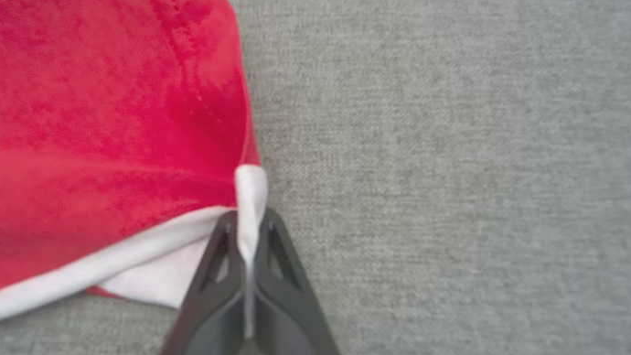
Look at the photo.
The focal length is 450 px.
1. Tell me how far into the scene pixel (x=39, y=299) sits, measured from the camera. Answer in centimeters. Leave out the unit.
8.7
2. From where the camera stands, is pixel (x=101, y=347) or pixel (x=577, y=150) closer?
pixel (x=101, y=347)
3. Depth reading at pixel (x=557, y=199)? Answer in centimeters. Leave out the unit.
11.4
4. how far is pixel (x=383, y=329) from pixel (x=101, y=347) in real life
Answer in centimeters. Leave out the unit.
5.7
